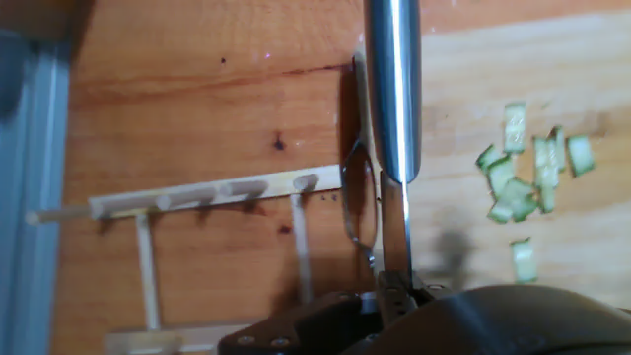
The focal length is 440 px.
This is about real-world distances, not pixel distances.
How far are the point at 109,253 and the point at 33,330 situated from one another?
0.328ft

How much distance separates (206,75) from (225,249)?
0.155 m

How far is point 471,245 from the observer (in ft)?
1.212

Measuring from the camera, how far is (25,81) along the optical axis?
0.401m

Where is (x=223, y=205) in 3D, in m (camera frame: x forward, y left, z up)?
(0.395, 0.087, -0.023)

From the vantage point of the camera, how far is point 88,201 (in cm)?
39.9

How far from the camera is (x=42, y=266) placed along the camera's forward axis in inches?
15.81

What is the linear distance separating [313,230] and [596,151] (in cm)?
24.3

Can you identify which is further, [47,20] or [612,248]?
[47,20]

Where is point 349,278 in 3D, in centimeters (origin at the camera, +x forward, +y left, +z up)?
(38.8, -2.4, -8.6)

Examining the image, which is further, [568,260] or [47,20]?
[47,20]

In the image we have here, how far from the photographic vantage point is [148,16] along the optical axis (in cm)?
39.6

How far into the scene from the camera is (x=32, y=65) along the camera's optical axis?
401 millimetres

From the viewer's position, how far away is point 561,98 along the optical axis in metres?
0.368

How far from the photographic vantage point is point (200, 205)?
0.395 metres

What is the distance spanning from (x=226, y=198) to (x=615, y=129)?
331 mm

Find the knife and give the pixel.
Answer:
[392,89]

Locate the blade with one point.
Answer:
[395, 227]
